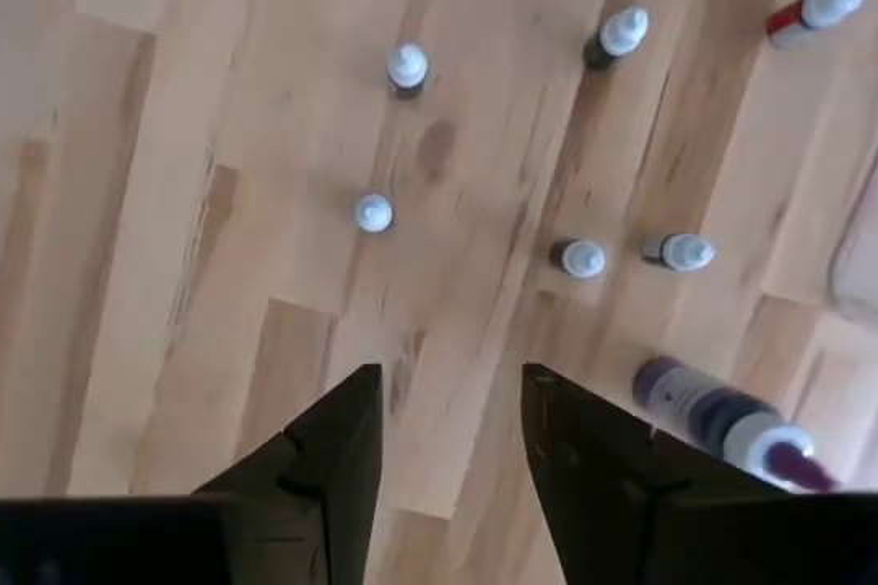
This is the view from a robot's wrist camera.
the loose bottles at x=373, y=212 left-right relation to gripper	left
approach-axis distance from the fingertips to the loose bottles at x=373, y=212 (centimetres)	14.3
